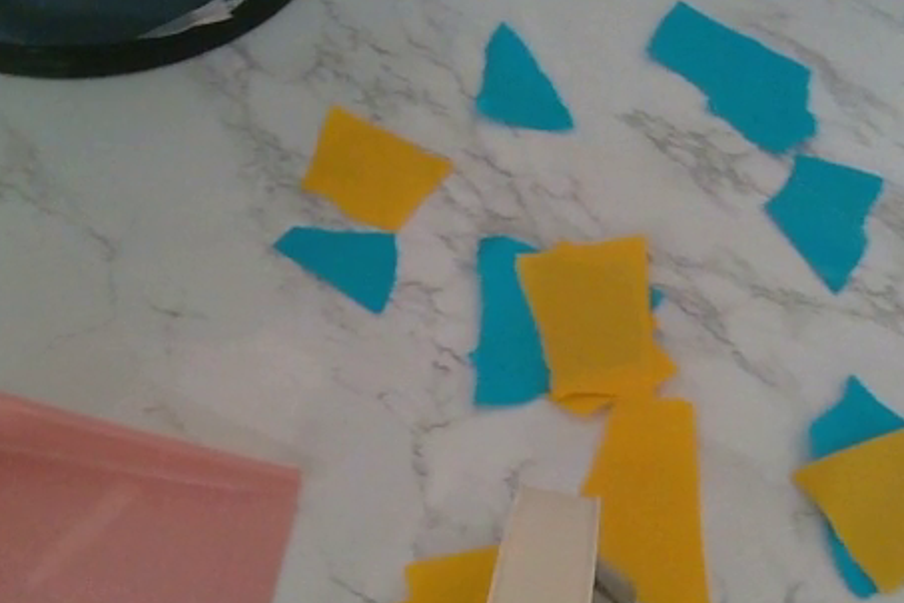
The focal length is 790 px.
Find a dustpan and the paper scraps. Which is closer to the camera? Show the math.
Dustpan: pixel (38, 572), depth ≈ 24.4 cm
Paper scraps: pixel (593, 314), depth ≈ 30.3 cm
Depths: 24.4 < 30.3
Closer to the camera: dustpan
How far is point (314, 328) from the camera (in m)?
0.296
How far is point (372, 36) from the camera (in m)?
0.368
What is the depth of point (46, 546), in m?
0.247
